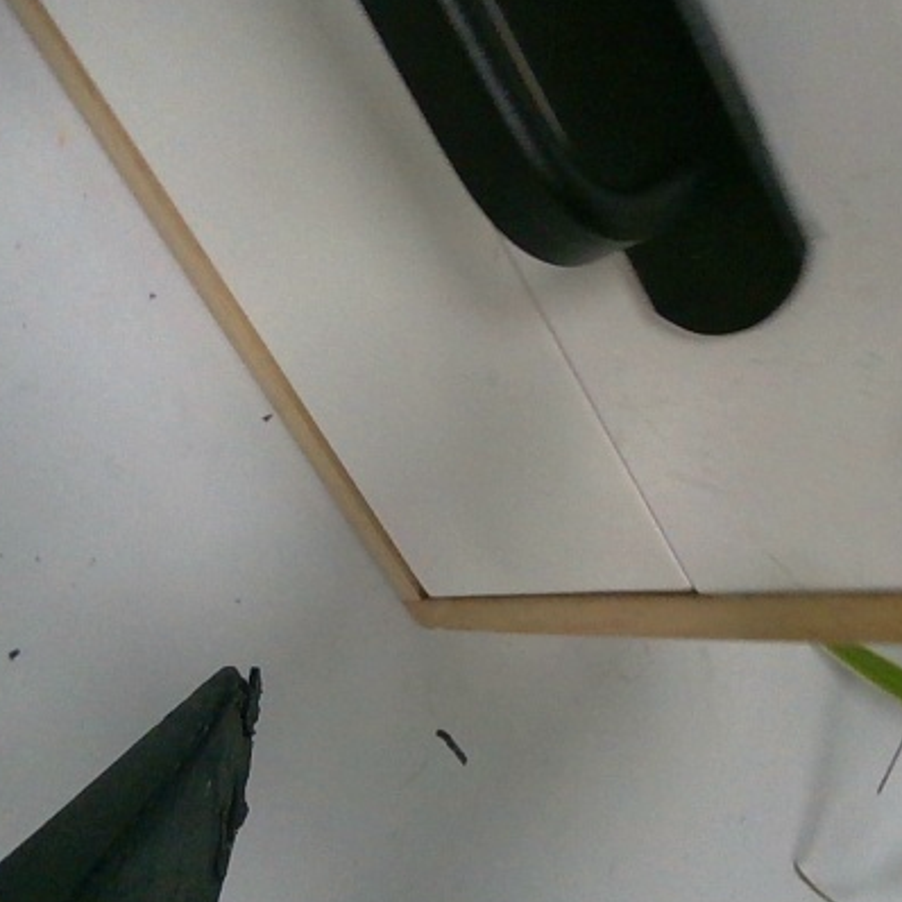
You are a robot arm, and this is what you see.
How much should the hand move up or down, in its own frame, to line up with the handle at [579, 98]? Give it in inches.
Up by 2.1 inches
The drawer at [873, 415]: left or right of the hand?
Right
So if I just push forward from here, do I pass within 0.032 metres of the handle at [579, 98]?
No
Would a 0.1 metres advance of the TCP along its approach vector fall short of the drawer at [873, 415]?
No
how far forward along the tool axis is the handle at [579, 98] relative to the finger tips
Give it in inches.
1.7 inches
